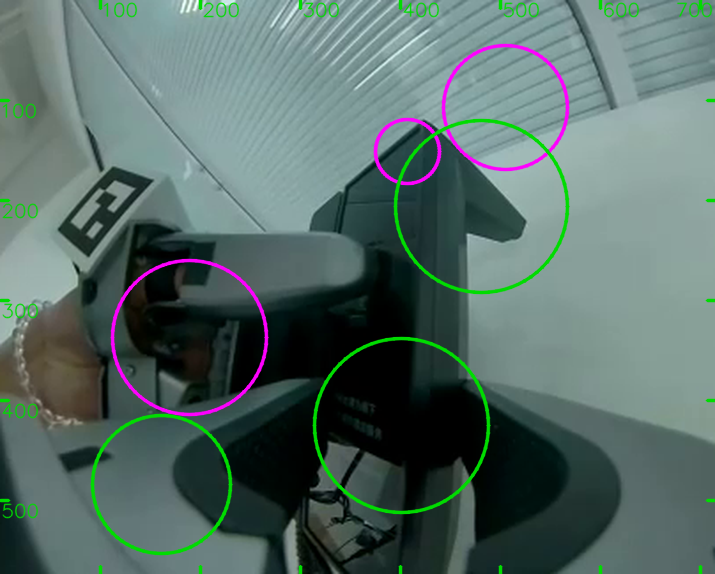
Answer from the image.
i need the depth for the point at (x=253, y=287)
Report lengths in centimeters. 10.1
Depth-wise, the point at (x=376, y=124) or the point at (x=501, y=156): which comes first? point at (x=501, y=156)
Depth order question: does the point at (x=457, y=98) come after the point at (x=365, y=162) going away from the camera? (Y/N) N
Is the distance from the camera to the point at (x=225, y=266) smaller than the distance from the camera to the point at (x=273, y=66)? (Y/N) Y
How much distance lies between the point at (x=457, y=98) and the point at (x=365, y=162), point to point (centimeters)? 24.8
